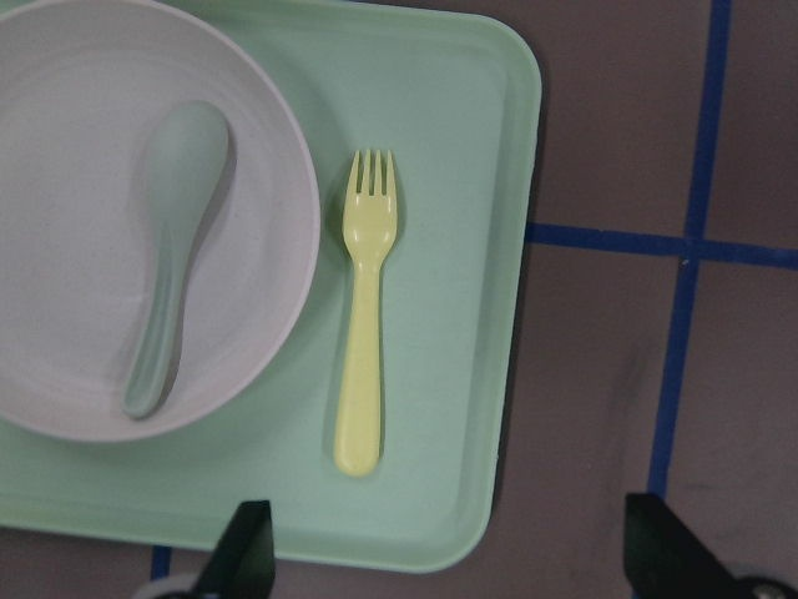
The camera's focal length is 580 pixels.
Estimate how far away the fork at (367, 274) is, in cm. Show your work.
Real span ≈ 15.8 cm
Edge pixels: (360, 476), (372, 154)
Span in pixels = √((372 - 360)² + (476 - 154)²) = 322 px
Depth = focal length × real span / span in pixels = 580 × 15.8 / 322 = 28.5 cm
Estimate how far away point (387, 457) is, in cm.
28.7
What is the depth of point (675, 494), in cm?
28.8
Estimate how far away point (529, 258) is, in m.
0.284
